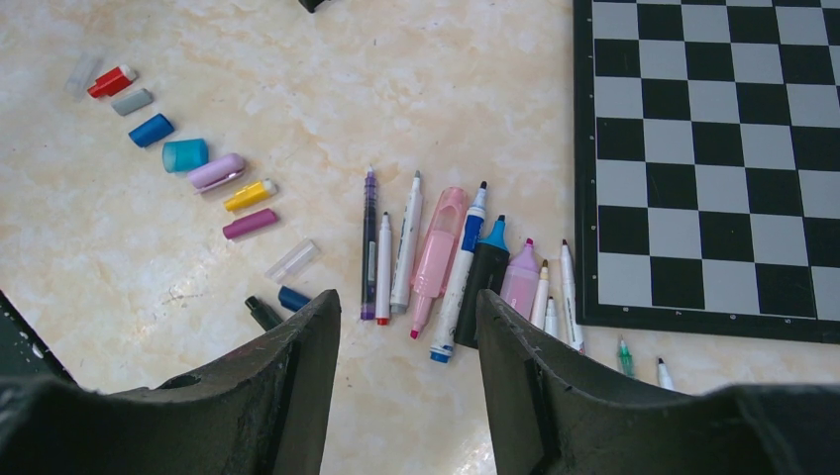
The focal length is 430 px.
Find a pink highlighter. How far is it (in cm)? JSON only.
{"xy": [430, 277], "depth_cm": 31.2}
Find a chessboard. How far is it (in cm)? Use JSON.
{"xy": [707, 74], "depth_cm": 33.1}
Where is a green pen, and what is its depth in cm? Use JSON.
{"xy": [625, 358], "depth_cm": 29.8}
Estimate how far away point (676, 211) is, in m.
0.306
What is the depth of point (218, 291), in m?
0.330
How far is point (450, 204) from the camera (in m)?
0.327
